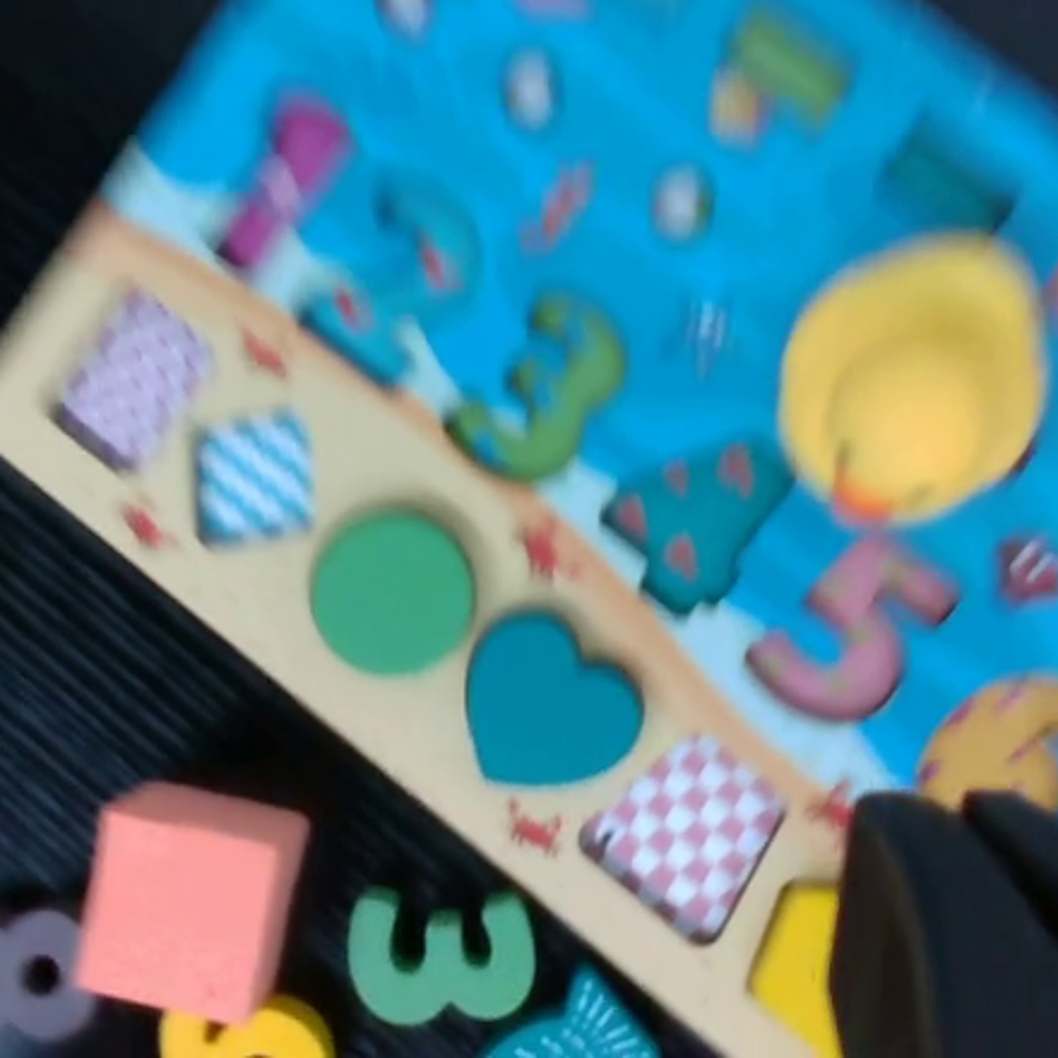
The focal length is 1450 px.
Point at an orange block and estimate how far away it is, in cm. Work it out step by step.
Location: (193, 878)
Edge pixels: (164, 1008), (211, 794)
Size in the image = sqrt((211 - 164)^2 + (1008 - 794)^2) = 219 px
Actual size: about 4.4 cm
Distance from the camera = focal length * actual size / size in the image = 1450 * 4.4 / 219 = 29.1 cm
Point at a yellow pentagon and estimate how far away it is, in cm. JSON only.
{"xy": [792, 960], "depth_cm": 30.1}
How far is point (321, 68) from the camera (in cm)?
32.1
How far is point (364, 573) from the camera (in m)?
0.311
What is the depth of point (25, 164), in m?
0.336
